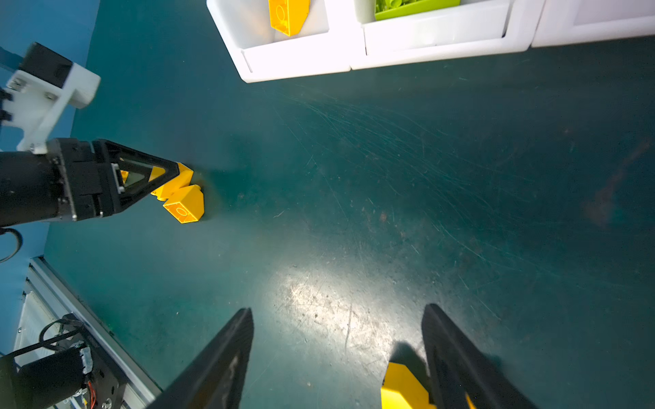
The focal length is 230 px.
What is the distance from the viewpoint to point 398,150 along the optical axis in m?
0.200

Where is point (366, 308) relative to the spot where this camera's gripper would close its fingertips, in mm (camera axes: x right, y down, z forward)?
(31, 40, 106)

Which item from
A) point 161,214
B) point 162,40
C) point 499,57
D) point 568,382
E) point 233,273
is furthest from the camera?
point 162,40

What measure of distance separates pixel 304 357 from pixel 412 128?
222 mm

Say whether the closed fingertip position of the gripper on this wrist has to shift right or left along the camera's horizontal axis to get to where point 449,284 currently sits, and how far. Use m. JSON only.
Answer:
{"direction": "right", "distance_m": 0.090}

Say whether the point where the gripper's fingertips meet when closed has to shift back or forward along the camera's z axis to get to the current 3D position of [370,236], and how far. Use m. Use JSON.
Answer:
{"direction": "forward", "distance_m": 0.110}

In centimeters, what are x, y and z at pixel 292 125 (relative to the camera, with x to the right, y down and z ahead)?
(-3.6, -7.1, 24.8)

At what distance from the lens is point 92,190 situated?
19.4 cm

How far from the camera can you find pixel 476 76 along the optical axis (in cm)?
18.1

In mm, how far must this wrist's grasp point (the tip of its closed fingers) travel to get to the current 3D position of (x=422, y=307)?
118

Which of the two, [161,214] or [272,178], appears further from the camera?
[161,214]

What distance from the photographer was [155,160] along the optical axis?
0.797 feet

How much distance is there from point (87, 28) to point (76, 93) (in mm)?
429

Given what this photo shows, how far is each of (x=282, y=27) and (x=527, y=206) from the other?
274mm

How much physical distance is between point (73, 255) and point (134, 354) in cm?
24.4

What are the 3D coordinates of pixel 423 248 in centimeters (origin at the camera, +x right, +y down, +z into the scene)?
(7.9, 3.9, 18.6)

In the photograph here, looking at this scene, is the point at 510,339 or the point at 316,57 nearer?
the point at 510,339

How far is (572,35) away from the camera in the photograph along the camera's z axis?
0.440ft

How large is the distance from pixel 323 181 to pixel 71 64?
0.248 meters

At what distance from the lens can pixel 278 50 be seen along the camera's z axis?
211 millimetres

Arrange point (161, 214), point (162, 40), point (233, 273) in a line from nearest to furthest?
point (233, 273), point (161, 214), point (162, 40)

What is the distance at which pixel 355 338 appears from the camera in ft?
0.663

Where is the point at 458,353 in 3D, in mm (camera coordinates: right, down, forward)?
(40, 44, 69)

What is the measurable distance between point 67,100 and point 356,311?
0.309 meters

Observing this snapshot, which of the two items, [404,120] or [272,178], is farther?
[272,178]

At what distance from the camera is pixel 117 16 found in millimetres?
432

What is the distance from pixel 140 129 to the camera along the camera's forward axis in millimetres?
368
